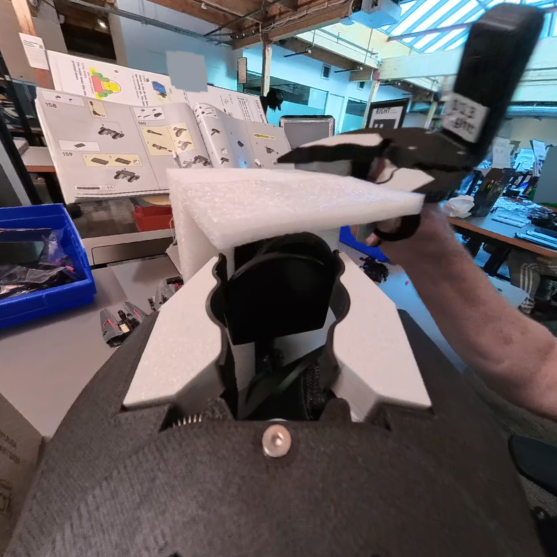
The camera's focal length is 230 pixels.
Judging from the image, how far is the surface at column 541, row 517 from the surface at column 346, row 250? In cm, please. Around 61.4 centimetres.
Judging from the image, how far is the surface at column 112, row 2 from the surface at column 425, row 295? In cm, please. Around 801.2 centimetres.
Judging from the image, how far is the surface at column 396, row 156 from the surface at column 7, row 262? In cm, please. Around 57.3 centimetres.
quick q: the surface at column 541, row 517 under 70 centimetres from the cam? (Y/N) Y
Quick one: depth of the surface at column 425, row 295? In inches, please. Its depth is about 11.6 inches.
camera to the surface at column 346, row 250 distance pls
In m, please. 0.749 metres.
